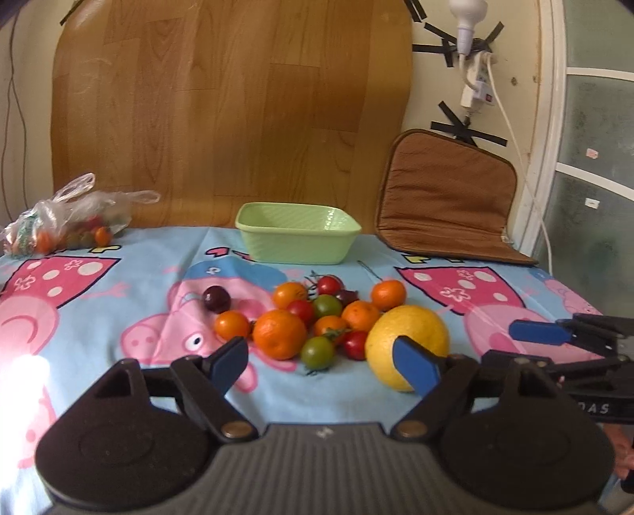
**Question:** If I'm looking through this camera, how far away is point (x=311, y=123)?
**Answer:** The camera is 50.0 centimeters from point (x=311, y=123).

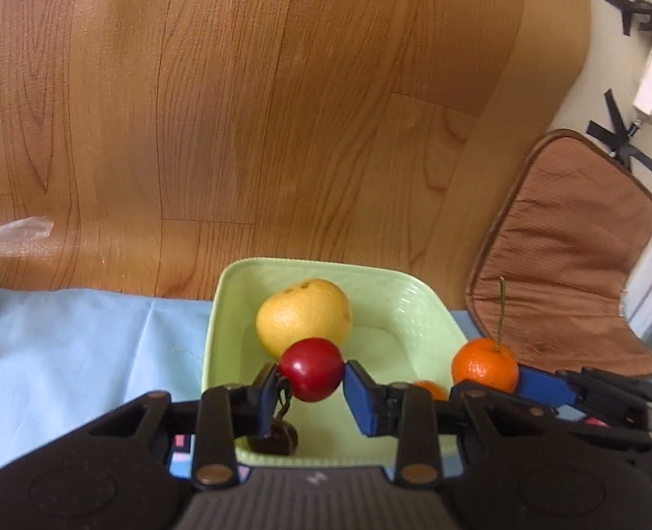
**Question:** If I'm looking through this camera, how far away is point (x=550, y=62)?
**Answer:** The camera is 22.6 centimeters from point (x=550, y=62).

